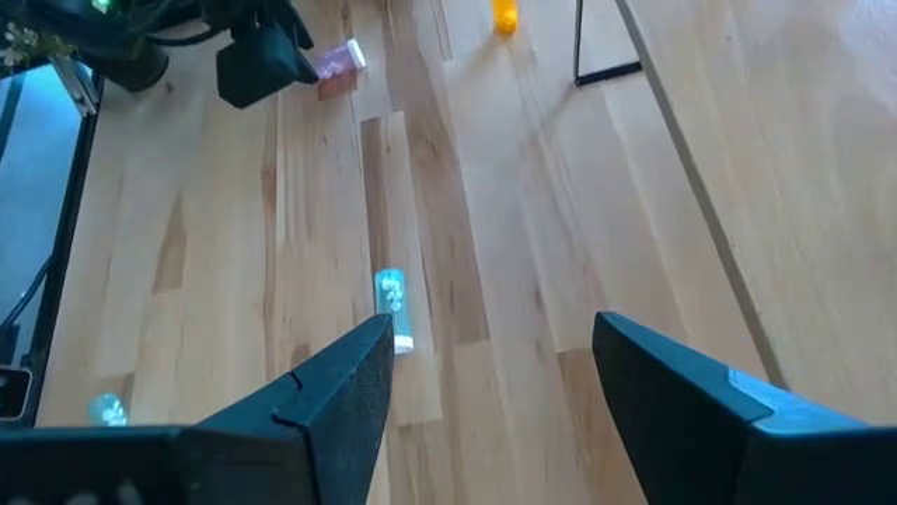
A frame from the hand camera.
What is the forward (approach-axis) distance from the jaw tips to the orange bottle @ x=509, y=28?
39.1 centimetres
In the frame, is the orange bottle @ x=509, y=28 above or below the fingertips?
above
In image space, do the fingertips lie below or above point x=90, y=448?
above
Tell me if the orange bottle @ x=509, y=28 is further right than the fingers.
yes
